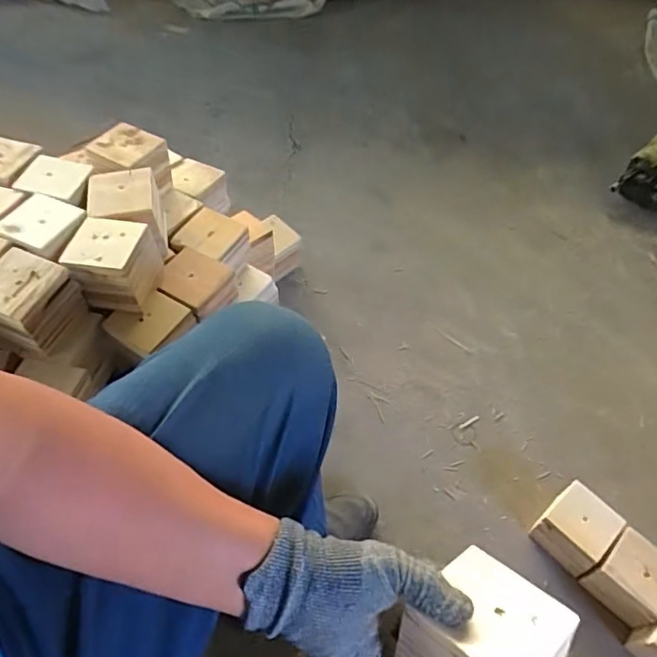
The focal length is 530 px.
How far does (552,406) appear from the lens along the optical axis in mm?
1025

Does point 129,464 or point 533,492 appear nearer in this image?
point 129,464

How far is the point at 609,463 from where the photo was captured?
3.151 feet

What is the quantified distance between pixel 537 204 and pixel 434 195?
29.1 centimetres

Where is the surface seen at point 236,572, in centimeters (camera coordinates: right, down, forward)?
(-6.5, 17.1, 37.0)

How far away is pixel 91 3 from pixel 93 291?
2010 mm

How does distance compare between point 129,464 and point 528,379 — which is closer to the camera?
point 129,464

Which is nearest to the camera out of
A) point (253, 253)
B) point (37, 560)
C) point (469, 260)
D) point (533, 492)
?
point (37, 560)

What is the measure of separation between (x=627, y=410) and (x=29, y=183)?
3.674 feet

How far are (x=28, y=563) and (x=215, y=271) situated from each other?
0.517 metres

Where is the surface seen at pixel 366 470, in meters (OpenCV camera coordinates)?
(0.066, 0.248, 0.924)

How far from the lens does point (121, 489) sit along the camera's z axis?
355mm

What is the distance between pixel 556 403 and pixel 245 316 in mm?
784

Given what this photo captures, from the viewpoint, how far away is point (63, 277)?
2.244 feet

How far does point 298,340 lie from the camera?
1.529ft

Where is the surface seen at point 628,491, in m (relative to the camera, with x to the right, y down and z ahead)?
(0.525, 0.285, 0.925)

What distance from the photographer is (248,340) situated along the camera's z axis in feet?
1.478

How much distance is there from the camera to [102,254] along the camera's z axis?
68.5 centimetres

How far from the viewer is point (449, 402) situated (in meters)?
1.012

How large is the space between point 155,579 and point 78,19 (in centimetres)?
260.3

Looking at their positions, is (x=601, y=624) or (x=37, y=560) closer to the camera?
(x=37, y=560)

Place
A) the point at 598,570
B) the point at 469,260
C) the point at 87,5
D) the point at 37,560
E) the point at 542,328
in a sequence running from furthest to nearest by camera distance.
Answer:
the point at 87,5 > the point at 469,260 > the point at 542,328 > the point at 598,570 > the point at 37,560

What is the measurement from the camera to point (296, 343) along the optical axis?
0.464 meters
